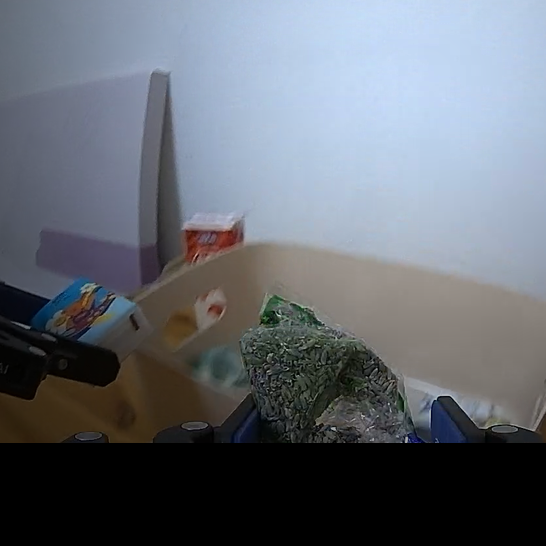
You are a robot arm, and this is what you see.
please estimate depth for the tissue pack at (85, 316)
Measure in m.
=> Depth: 0.232 m.
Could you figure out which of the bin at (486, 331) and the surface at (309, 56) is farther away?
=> That's the surface at (309, 56).
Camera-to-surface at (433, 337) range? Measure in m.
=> That's 0.391 m.
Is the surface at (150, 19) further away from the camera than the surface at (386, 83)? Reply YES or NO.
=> YES
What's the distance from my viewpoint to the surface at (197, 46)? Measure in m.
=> 0.757 m, roughly.
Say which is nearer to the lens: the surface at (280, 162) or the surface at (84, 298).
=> The surface at (84, 298) is the nearer one.
